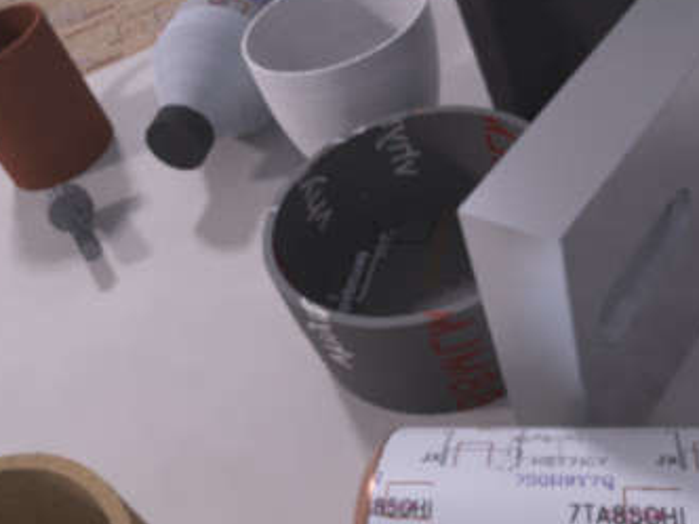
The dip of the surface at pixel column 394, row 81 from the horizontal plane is 87 degrees.
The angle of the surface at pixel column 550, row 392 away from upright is 0 degrees.
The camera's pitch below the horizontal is 43 degrees.
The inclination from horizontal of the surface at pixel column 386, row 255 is 0 degrees.
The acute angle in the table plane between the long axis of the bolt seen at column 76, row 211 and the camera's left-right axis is 59 degrees.
